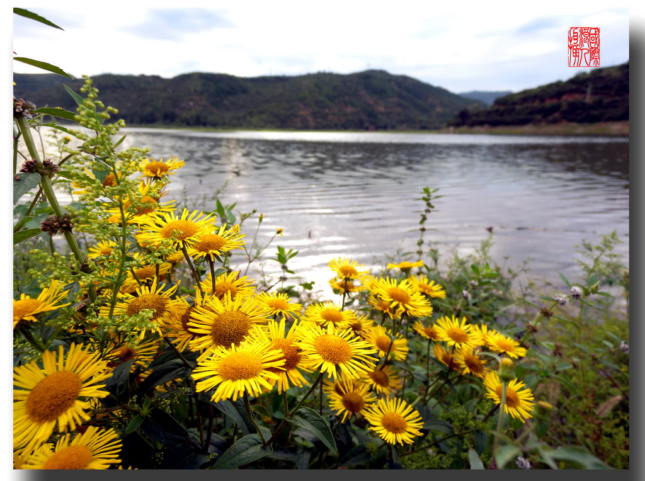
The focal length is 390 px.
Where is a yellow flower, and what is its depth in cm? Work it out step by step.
Location: (55, 394)
Edges: (14, 446), (93, 354)
Size in the image = √((93 − 14)² + (446 − 354)²) = 121 px
Real size ≈ 4.0 cm
Distance = focal length × real size ÷ size in the image = 390 × 4.0 ÷ 121 = 12.9 cm
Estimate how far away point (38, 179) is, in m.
0.136
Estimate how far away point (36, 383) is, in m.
0.128
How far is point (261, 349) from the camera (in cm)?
13.4
